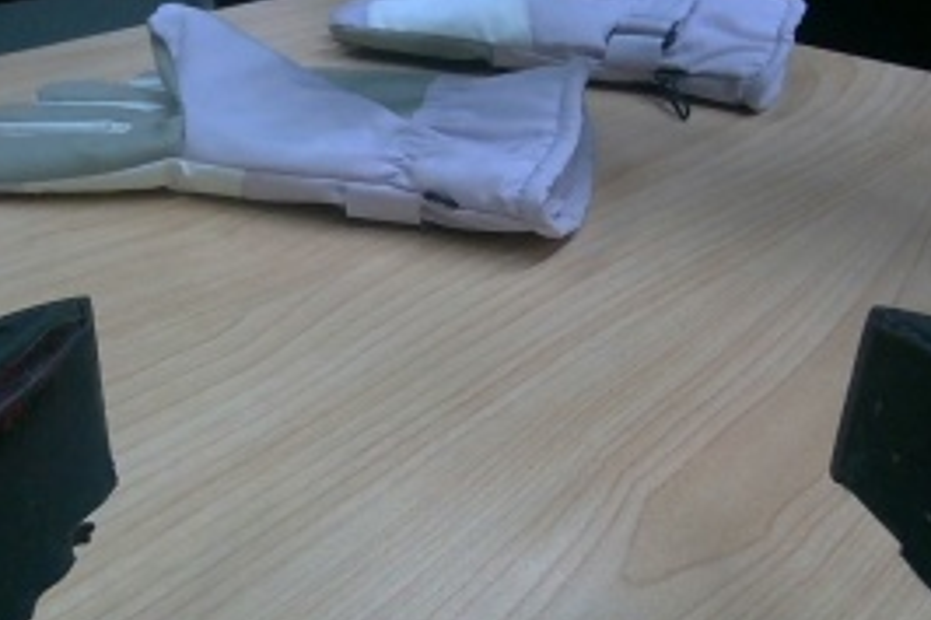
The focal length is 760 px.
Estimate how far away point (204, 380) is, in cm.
20.4
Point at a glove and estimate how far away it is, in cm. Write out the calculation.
Position in the image: (684, 40)
Edge pixels: (330, 21), (788, 53)
Size in the image = √((788 - 330)² + (53 - 21)²) = 459 px
Real size ≈ 23.6 cm
Distance from the camera = focal length × real size / size in the image = 760 × 23.6 / 459 = 39.1 cm
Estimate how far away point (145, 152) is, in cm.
28.2
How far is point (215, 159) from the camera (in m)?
0.274
